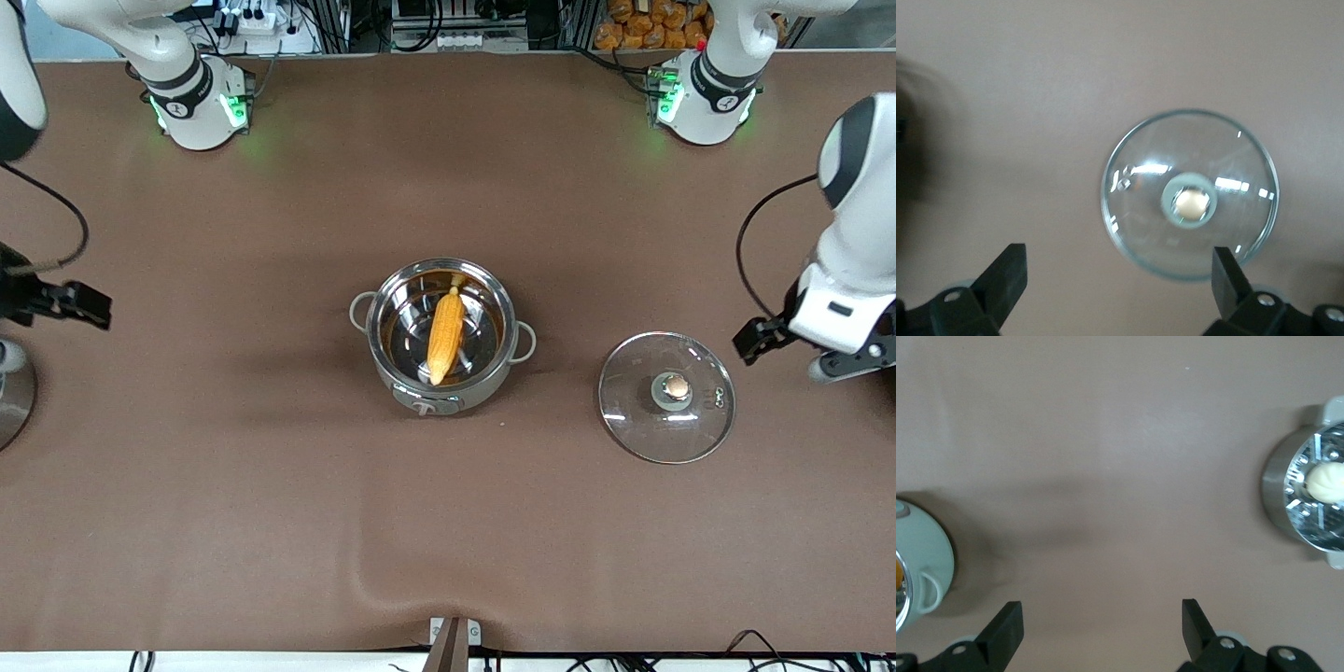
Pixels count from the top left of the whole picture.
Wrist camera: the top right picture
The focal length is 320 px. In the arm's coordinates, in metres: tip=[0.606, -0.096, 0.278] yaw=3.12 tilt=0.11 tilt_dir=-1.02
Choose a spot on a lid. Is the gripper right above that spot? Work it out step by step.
Lid: at (1145, 156)
Spot straight below the gripper: (1145, 189)
Offset right in the image: about 0.001 m
Offset up in the image: about 0.046 m
Image right, in the arm's axes = (cos(yaw), sin(yaw)) = (cos(3.12), sin(3.12)) = (-1.000, 0.022)
Image up, in the arm's axes = (-sin(yaw), cos(yaw)) = (-0.022, -1.000)
Move = offset right * image right + offset up * image up = 0.001 * (-1.000, 0.022) + 0.046 * (-0.022, -1.000) = (-0.002, -0.046) m
New position = tip + move = (0.606, -0.096) + (-0.002, -0.046) = (0.604, -0.142) m
Distance to move = sqrt((-0.002)^2 + (-0.046)^2) = 0.046 m
Lined up (within 0.02 m)? 0.046 >= 0.02, so no
